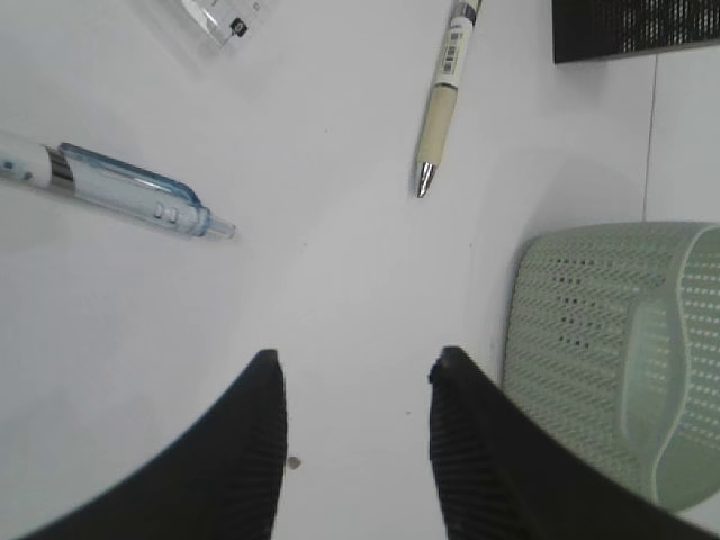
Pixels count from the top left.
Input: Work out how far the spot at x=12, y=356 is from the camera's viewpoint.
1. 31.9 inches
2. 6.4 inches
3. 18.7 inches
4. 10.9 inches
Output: 2
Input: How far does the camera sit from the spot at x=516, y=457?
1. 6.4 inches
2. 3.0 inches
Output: 2
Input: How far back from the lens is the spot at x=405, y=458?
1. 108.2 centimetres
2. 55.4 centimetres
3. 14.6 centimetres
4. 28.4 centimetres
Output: 4
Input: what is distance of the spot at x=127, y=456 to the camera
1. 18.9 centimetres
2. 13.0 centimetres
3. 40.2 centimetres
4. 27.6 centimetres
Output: 1
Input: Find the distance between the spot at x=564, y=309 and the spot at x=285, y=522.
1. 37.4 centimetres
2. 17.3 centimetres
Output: 2
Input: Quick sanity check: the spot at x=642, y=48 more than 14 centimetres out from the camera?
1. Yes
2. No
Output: 1
